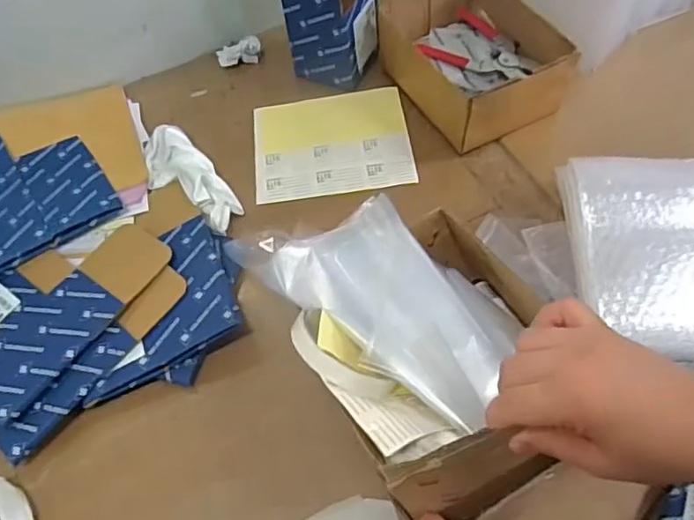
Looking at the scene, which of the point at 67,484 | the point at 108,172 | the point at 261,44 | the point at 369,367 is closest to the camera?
the point at 369,367

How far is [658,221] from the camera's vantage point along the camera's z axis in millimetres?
580

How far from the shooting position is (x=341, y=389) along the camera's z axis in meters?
0.401

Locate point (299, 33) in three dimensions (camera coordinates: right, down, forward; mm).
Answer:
(-60, -281, 728)

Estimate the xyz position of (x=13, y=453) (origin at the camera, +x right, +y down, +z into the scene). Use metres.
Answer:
(-0.308, 0.179, 0.524)

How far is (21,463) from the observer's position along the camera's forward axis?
0.529 metres

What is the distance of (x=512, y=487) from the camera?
1.226 ft

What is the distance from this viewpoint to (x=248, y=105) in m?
0.791

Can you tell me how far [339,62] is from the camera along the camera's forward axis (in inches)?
29.44

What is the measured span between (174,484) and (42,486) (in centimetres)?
11.9

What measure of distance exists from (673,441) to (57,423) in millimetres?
501

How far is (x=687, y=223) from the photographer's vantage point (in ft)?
1.894

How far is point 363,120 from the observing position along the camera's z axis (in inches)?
29.34

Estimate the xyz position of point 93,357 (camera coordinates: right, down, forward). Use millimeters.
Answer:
(-246, 95, 557)

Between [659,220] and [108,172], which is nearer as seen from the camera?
[659,220]

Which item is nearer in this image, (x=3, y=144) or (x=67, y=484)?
(x=67, y=484)

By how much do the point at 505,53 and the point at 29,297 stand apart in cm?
61.3

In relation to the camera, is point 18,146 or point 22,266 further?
point 18,146

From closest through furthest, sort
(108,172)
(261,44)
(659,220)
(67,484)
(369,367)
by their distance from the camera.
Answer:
(369,367) → (67,484) → (659,220) → (108,172) → (261,44)

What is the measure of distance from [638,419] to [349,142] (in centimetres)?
51.2

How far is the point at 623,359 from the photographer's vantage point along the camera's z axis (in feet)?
0.979

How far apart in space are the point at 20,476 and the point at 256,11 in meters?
0.687

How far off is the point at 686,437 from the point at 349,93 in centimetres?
59.1
